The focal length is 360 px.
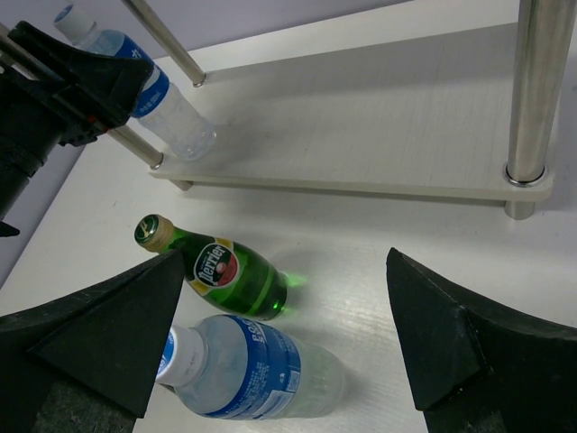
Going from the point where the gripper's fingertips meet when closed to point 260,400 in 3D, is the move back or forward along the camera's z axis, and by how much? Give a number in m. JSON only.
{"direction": "forward", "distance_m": 0.073}

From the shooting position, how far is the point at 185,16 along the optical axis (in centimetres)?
70.6

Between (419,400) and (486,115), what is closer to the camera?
(419,400)

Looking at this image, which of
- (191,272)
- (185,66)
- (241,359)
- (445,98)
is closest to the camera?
(241,359)

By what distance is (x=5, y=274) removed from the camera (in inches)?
27.47

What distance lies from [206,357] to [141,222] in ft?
0.419

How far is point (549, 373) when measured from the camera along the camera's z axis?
0.052 meters

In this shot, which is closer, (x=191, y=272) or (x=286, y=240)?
(x=191, y=272)

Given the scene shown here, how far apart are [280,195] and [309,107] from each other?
4.69 inches

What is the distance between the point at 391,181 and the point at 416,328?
241 mm

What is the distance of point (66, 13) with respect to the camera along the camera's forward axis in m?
0.332

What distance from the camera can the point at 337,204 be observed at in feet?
1.409

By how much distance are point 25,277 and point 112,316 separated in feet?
2.443

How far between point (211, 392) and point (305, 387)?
89mm

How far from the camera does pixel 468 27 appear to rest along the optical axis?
462 mm

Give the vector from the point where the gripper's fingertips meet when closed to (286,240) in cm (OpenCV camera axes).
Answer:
(-0.7, 1.3, 29.1)

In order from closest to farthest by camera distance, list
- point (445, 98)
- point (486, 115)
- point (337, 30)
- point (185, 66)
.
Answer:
point (486, 115) < point (445, 98) < point (185, 66) < point (337, 30)

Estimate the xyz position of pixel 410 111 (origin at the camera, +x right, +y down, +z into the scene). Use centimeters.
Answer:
(11.8, -10.6, 36.3)

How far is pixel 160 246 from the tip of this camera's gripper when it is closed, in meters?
0.162

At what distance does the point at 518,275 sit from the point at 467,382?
28.5 centimetres

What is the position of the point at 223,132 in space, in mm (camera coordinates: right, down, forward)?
(-100, -114, 487)

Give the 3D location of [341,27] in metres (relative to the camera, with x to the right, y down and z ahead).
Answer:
(0.075, -0.310, 0.583)

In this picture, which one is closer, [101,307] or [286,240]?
[101,307]

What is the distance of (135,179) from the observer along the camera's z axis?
650 millimetres

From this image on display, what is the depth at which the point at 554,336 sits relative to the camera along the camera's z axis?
0.058 meters

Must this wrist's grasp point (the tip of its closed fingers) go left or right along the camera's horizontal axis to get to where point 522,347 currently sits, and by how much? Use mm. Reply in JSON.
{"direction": "right", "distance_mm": 42}

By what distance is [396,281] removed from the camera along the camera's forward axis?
13.2 cm
